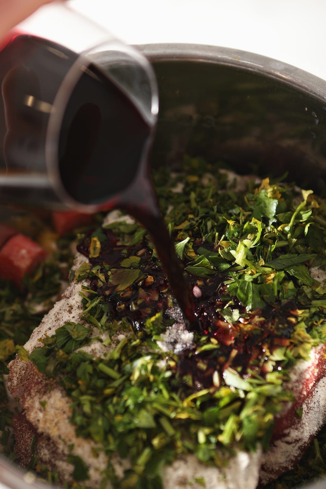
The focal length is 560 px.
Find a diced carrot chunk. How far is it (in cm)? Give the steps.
Position in the image: (69, 220)
Endpoints: (53, 223), (92, 217)
Apparent size = √((92 − 53)² + (223 − 217)²) = 39 px
Actual size ≈ 2.1 cm
Depth = focal length × actual size ÷ apparent size = 560 × 2.1 ÷ 39 = 30.2 cm
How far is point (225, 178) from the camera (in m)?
0.277
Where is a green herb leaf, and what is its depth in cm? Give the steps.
Position in the image: (288, 260)
Endpoints: (265, 265), (315, 254)
Apparent size = √((315 − 265)² + (265 − 254)²) = 51 px
Actual size ≈ 2.0 cm
Depth = focal length × actual size ÷ apparent size = 560 × 2.0 ÷ 51 = 22.0 cm
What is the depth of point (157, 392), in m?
0.193
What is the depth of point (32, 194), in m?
0.163
